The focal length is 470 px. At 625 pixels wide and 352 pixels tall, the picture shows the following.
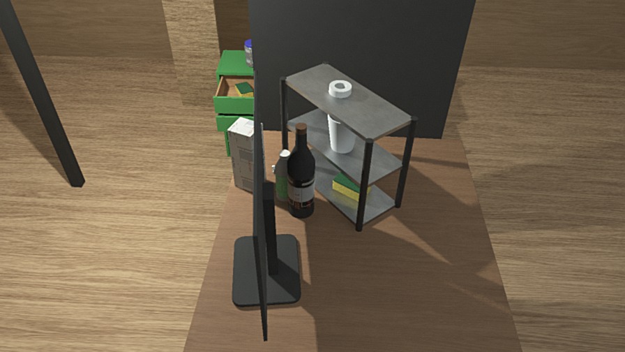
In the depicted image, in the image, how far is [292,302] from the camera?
1.138 metres

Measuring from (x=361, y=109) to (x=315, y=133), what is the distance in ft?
0.703

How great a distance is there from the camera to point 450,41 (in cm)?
169.9

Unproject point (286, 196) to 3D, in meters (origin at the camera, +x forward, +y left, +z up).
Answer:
(1.390, 0.078, -0.061)

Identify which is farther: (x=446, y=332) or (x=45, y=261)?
(x=45, y=261)

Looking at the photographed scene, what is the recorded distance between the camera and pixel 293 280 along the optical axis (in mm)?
1182

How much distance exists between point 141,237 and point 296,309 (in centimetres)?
152.2

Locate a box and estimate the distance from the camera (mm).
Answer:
(243,153), 1339 mm

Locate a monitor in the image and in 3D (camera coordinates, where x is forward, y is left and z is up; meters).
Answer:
(243,253), at (1.244, 0.182, -0.205)

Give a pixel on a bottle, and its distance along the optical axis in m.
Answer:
[300, 176], 1.243 m

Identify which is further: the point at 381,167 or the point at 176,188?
the point at 176,188

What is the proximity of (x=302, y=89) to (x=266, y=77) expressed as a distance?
600 millimetres

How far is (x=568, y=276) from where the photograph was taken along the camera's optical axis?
2.260 metres

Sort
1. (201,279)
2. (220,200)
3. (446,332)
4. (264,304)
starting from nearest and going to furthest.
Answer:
(264,304)
(446,332)
(201,279)
(220,200)

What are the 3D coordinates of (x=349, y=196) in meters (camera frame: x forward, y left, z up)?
(1.402, -0.112, -0.062)

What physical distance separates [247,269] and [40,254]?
5.311 feet

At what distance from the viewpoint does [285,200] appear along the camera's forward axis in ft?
4.593

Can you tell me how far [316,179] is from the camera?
1.462 m

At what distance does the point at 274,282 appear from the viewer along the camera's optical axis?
117.6 cm

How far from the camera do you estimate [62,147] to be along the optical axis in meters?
2.468
